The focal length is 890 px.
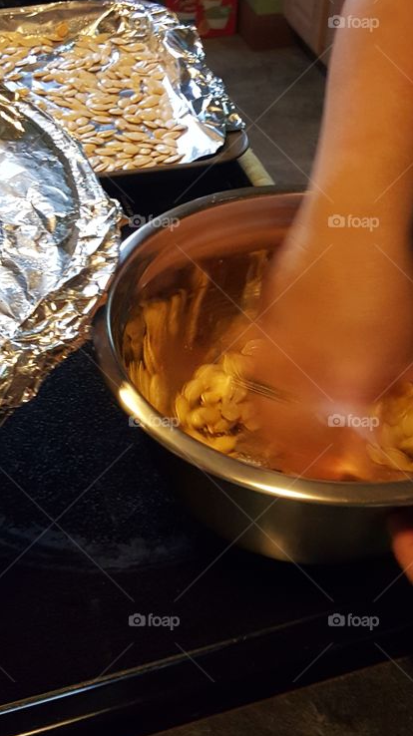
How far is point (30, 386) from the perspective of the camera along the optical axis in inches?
21.9

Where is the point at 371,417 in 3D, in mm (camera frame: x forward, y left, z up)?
(628, -116, -35)

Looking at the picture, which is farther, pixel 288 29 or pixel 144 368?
pixel 288 29

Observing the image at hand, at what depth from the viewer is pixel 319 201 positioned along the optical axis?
62cm

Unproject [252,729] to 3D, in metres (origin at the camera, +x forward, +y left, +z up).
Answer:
(0.58, -0.03, -0.24)

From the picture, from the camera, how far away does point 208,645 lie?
0.58m

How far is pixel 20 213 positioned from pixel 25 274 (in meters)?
0.08

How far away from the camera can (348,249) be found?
0.60 m

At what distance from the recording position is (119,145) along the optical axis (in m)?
1.01

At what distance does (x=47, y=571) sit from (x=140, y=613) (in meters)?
0.07

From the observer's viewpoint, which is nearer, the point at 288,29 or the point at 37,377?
the point at 37,377

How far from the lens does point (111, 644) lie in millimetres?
582

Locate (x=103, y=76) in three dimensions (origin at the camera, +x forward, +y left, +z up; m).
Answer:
(1.12, 0.13, 0.37)

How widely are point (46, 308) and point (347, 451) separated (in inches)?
8.9

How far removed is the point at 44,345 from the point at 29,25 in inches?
28.9

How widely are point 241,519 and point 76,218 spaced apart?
0.30 metres

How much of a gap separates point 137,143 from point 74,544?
54 cm

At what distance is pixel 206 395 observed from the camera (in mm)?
638

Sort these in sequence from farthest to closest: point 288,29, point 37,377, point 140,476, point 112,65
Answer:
point 288,29, point 112,65, point 140,476, point 37,377

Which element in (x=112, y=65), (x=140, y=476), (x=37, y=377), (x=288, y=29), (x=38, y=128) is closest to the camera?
(x=37, y=377)

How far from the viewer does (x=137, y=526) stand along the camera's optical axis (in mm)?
642

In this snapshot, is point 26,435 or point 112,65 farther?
point 112,65

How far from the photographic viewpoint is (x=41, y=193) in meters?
0.76
